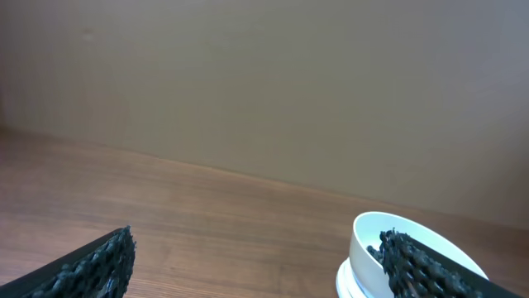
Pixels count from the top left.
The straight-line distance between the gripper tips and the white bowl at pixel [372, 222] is 364 millimeters.
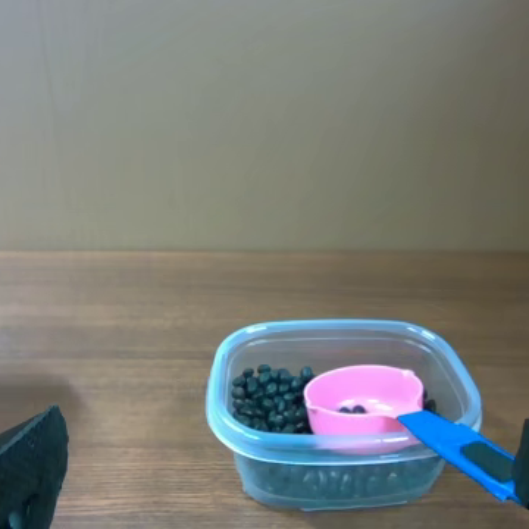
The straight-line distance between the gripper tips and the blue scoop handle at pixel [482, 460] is 153 millimeters.
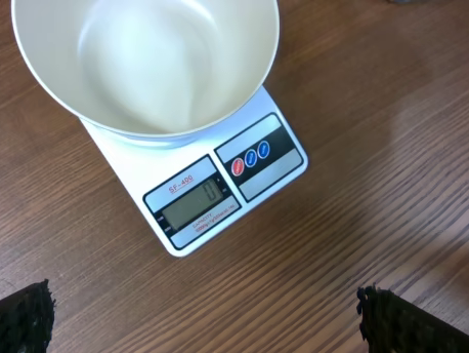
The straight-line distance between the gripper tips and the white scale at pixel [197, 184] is 190 millimeters.
